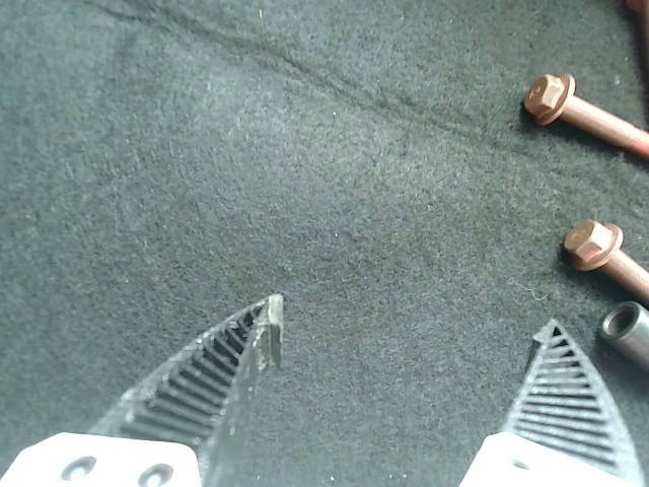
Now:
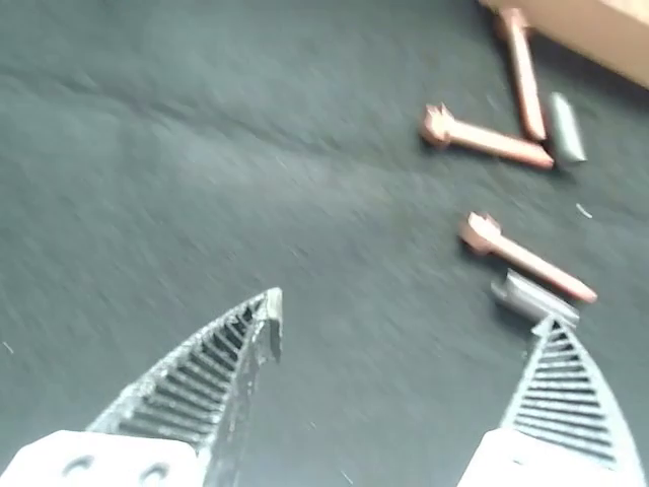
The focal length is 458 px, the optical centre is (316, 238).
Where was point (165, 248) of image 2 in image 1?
[161, 206]
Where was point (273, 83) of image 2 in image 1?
[334, 9]
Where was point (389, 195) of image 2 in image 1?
[474, 177]
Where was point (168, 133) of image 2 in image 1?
[186, 52]
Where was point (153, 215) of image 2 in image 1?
[150, 159]
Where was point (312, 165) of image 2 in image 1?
[375, 123]
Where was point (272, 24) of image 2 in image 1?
out of view
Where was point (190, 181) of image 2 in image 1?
[207, 120]
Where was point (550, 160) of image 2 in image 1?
out of view
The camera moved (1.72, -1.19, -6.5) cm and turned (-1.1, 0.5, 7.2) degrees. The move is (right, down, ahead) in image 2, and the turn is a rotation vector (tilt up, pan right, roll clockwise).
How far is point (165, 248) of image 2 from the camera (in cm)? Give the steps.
Match in image 1: (161, 206)
Lens distortion: small
With the camera's turn undone = (161, 206) rotated by (1.1, -0.5, -7.2) degrees = (153, 217)
Disparity in y = 217 - 248 = -31 px
Pixels from centre = 217 - 238 = -21 px
Depth = (focal length * move down - pixels from centre * move ahead) / disparity = (458 * (-1.19) - (-21) * (-6.5)) / (-31) = (-545.02 - 136.5) / (-31) = -681.52 / (-31) = 22.0 cm
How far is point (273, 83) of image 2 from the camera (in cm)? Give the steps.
Match in image 1: (334, 9)
Lens distortion: small
With the camera's turn undone = (334, 9) rotated by (1.1, -0.5, -7.2) degrees = (300, -2)
Disparity in y = -2 - 83 = -85 px
Pixels from centre = -2 - 238 = -240 px
Depth = (focal length * move down - pixels from centre * move ahead) / disparity = (458 * (-1.19) - (-240) * (-6.5)) / (-85) = (-545.02 - 1560) / (-85) = -2105.02 / (-85) = 24.8 cm
